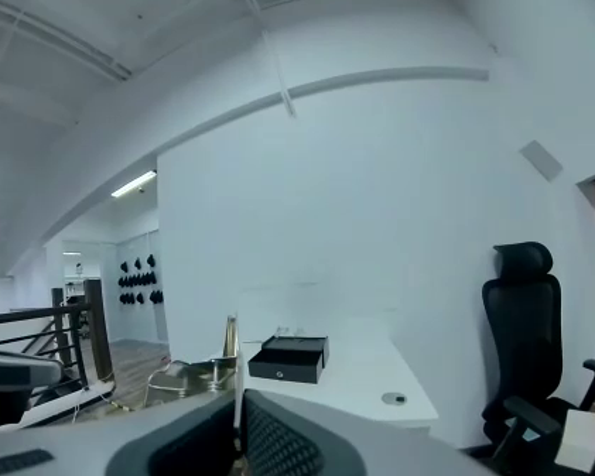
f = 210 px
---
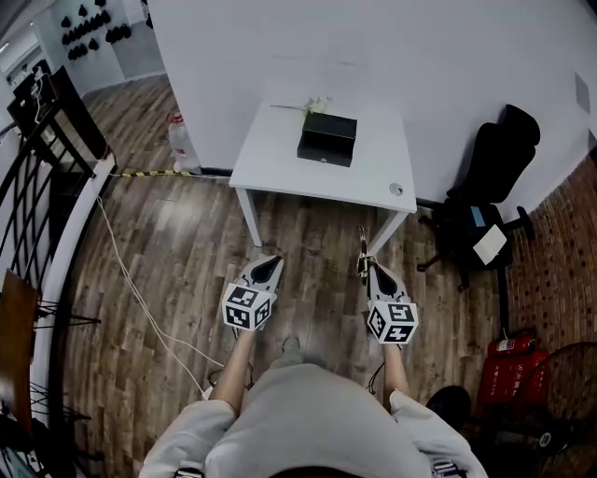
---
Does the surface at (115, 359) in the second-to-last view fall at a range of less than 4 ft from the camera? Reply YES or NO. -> NO
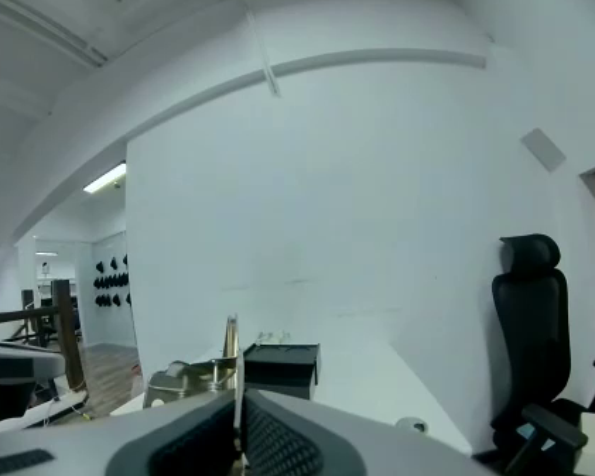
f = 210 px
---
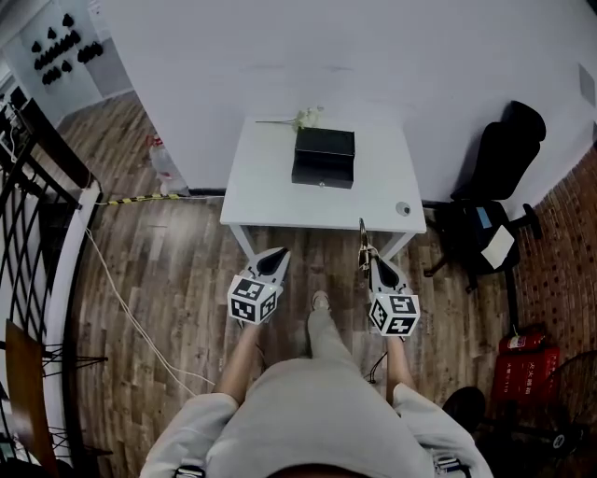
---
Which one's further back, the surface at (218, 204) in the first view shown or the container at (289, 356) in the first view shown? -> the surface at (218, 204) in the first view shown
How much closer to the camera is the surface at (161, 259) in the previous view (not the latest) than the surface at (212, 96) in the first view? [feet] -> 1.1 ft
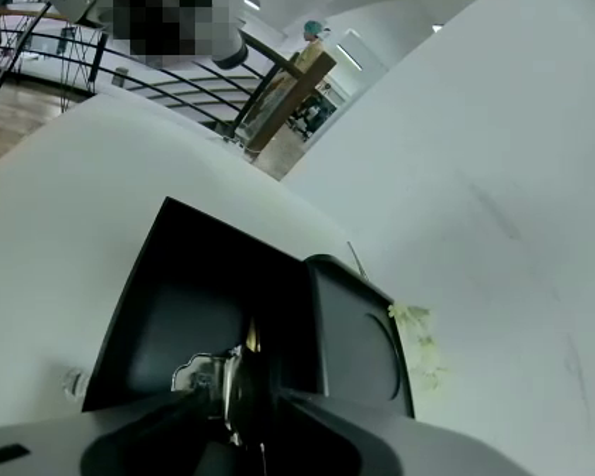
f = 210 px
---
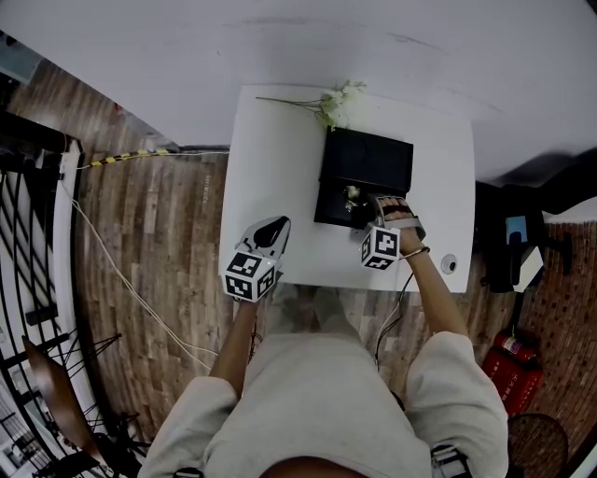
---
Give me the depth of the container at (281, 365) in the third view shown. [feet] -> 1.8 ft
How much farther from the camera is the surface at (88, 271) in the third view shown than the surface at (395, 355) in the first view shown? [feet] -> 8.6 ft
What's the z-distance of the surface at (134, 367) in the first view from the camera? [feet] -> 7.2 ft
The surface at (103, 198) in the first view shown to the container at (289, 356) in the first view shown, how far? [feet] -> 8.3 ft
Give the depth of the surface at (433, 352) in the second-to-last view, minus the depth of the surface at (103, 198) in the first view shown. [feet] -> -5.0 ft
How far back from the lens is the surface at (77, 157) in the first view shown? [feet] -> 6.0 ft
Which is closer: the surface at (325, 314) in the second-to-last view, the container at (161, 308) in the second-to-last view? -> the container at (161, 308) in the second-to-last view
